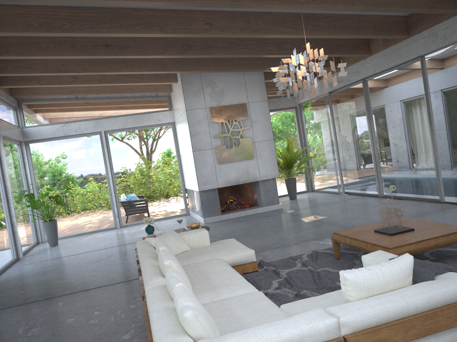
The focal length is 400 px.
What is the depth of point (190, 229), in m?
6.181
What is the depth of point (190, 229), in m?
6.180
